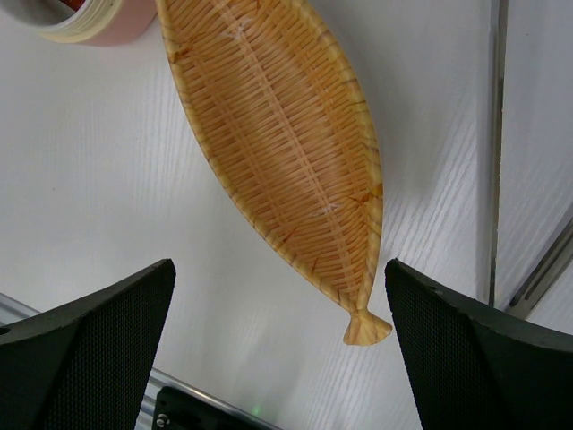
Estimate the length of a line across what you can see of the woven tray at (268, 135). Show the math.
Physical span ≈ 10.1 cm
Edges: (224, 187), (373, 131)
Span in pixels = √((373 − 224)² + (187 − 131)²) = 159 px
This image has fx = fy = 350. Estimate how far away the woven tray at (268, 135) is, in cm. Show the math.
Distance from the camera = focal length × physical span / span in pixels = 350 × 10.1 / 159 = 22.2 cm
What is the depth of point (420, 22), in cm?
19.9
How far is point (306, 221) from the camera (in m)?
0.242
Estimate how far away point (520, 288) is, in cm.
23.0
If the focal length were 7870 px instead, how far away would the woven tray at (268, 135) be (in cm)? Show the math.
Distance from the camera = focal length × physical span / span in pixels = 7870 × 10.1 / 159 = 499.9 cm
